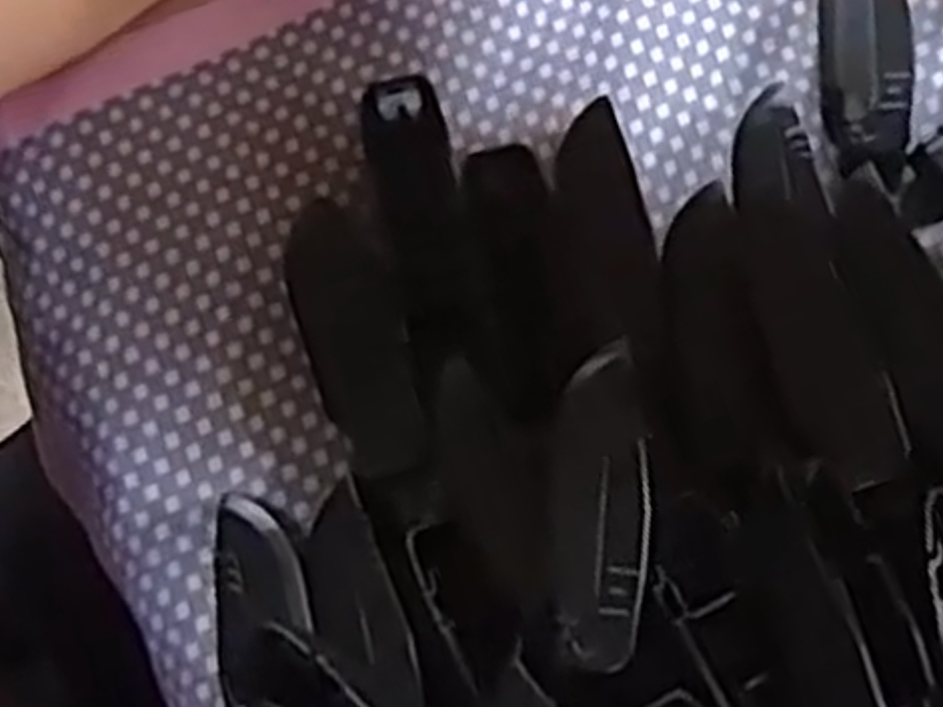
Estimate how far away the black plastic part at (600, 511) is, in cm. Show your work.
Edges: (600, 354), (600, 675)
Real span ≈ 5.5 cm
Span in pixels = 675 - 354 = 321 px
Focal length ≈ 1350 px
Depth = focal length * real span / span in pixels = 1350 * 5.5 / 321 = 23.1 cm
